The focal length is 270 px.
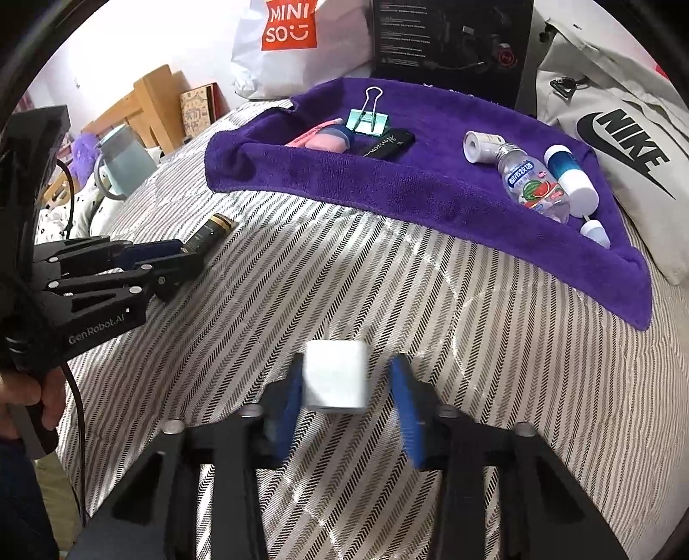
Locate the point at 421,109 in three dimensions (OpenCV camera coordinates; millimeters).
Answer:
(86, -219, 252)

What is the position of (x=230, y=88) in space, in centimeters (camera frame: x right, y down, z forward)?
(-31.6, -54.4, 49.2)

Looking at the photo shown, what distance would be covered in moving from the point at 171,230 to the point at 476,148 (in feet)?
0.905

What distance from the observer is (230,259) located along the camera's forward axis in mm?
168

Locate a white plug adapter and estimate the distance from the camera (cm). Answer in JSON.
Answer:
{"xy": [336, 374], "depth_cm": 10.3}

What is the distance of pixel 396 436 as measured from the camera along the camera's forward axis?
0.108 m

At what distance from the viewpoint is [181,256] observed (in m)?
0.147

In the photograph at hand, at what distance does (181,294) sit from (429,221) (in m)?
0.175

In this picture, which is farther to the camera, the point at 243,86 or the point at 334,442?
the point at 243,86

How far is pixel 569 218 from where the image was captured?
16.1 cm

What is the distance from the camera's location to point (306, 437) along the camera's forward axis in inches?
4.32

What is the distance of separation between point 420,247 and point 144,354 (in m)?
0.196

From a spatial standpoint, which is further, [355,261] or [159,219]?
[159,219]

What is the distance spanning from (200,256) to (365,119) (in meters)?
0.199

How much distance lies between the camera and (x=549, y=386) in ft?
0.356

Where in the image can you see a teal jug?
(125, 157)

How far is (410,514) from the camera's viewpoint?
0.284ft

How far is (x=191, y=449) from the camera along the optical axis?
0.195ft

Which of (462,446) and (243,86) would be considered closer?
(462,446)
